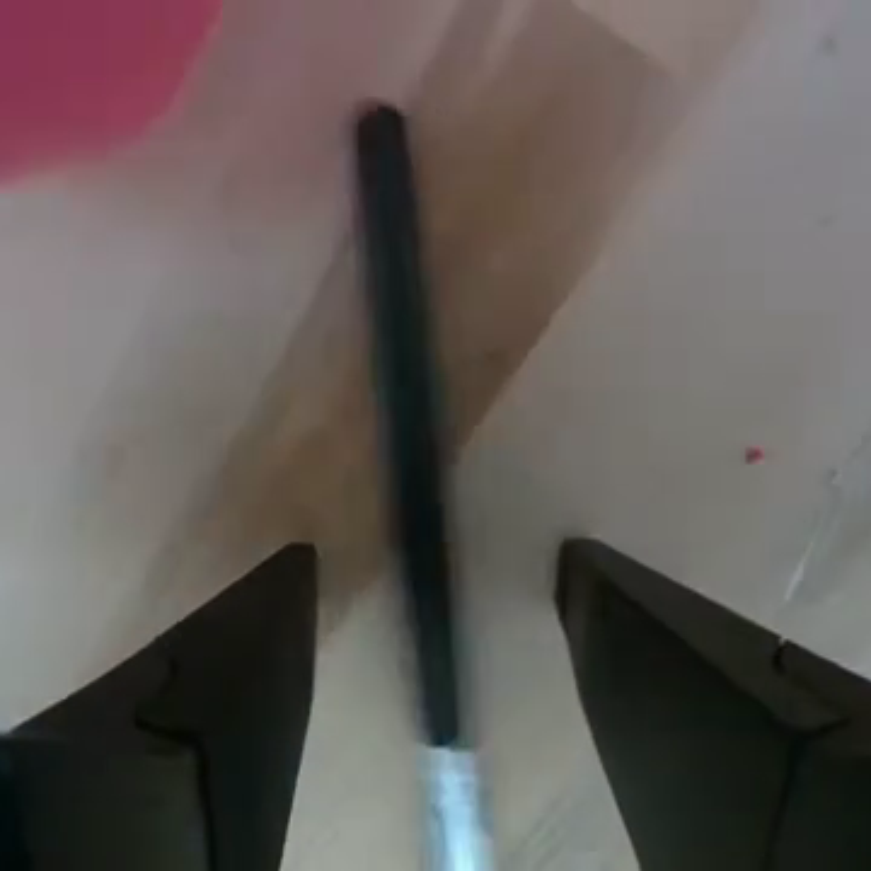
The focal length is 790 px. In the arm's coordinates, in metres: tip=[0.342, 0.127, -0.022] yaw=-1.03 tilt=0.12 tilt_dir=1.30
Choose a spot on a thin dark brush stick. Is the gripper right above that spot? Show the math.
Thin dark brush stick: pixel (405, 414)
Where the gripper would land: (455, 579)
Offset right in the picture ≈ -0.007 m
Offset up in the picture ≈ 0.025 m
Picture right, in the arm's axes = (cos(yaw), sin(yaw)) = (cos(-1.03), sin(-1.03)) = (0.515, -0.857)
Picture up, in the arm's axes = (-sin(yaw), cos(yaw)) = (0.857, 0.515)
Move = offset right × picture right + offset up × picture up = -0.007 × (0.515, -0.857) + 0.025 × (0.857, 0.515) = (0.018, 0.019) m
Target = tip + move = (0.342, 0.127) + (0.018, 0.019) = (0.360, 0.146) m
Length of the move = √(0.018² + 0.019²) = 0.026 m
Lined up (within 0.02 m)? 0.026 ≥ 0.02, so no
